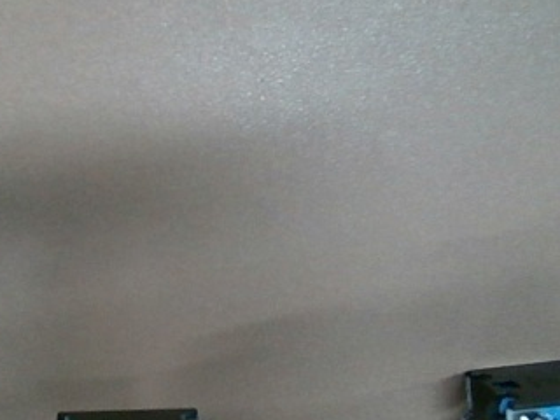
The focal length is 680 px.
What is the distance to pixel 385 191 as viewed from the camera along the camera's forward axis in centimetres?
19.1

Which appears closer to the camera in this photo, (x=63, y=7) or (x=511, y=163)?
(x=63, y=7)

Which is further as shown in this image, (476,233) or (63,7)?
(476,233)

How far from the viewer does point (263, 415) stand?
19.4 centimetres

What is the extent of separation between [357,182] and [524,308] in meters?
0.060

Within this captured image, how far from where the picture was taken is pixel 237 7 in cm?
17.8

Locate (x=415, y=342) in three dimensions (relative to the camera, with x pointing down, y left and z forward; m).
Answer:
(0.038, -0.038, 0.198)

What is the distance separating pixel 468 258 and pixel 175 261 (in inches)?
3.18

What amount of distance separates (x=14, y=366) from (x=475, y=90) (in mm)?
147

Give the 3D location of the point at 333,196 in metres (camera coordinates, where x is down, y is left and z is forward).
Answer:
(-0.003, -0.014, 0.189)

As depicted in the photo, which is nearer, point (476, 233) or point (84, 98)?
point (84, 98)

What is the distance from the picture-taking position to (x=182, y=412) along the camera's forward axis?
0.508 ft

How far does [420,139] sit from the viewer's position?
7.49 inches

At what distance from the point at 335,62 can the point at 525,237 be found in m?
0.072

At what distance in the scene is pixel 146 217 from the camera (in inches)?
7.17

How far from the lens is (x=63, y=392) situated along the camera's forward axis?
0.607 ft

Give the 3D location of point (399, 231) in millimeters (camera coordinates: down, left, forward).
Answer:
(6, -32, 193)

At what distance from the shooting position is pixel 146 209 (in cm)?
18.2

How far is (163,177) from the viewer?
0.181 metres

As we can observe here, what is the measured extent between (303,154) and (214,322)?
52 mm

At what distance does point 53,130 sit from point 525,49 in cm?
12.6
